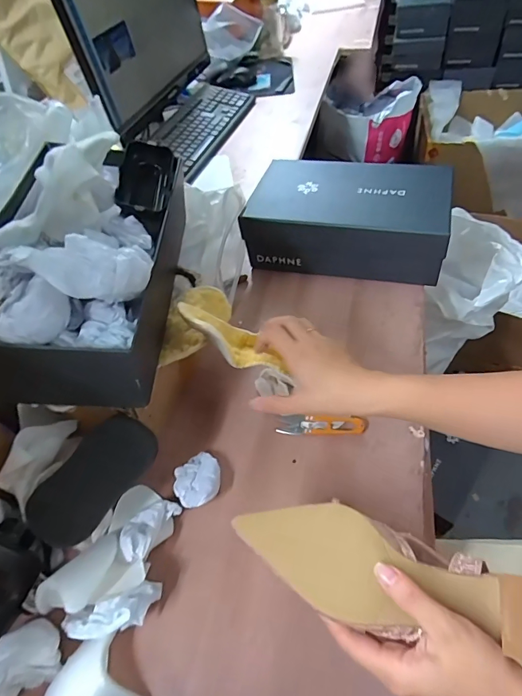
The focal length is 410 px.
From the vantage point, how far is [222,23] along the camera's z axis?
1.08 metres

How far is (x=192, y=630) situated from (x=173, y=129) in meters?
0.97

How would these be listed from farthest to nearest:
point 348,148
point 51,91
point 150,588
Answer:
point 348,148 → point 51,91 → point 150,588

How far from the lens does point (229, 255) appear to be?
667 mm

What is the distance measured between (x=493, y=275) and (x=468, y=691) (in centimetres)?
67.0

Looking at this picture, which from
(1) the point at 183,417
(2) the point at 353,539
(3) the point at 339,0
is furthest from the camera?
(3) the point at 339,0

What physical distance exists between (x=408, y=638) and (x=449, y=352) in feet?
2.11

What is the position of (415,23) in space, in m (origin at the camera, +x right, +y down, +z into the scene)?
(0.534, -1.111, 1.355)

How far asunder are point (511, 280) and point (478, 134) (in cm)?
102.9

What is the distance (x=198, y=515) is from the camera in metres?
0.43

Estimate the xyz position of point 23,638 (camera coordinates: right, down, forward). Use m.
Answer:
(-0.200, 0.248, 0.371)

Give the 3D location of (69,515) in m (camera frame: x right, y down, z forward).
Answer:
(-0.178, 0.159, 0.407)

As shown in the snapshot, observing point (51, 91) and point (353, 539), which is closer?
point (353, 539)

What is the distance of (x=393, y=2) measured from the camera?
205.3cm

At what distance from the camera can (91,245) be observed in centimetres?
34.4

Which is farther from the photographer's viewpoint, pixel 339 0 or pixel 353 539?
pixel 339 0

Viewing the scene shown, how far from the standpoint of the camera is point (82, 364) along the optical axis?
352mm

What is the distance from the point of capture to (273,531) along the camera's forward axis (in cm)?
32.5

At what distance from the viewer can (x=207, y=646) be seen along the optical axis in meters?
0.36

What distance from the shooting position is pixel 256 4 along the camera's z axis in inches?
48.14

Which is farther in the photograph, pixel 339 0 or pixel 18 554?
pixel 339 0

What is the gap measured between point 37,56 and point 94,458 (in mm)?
861

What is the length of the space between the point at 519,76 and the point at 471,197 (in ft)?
1.84
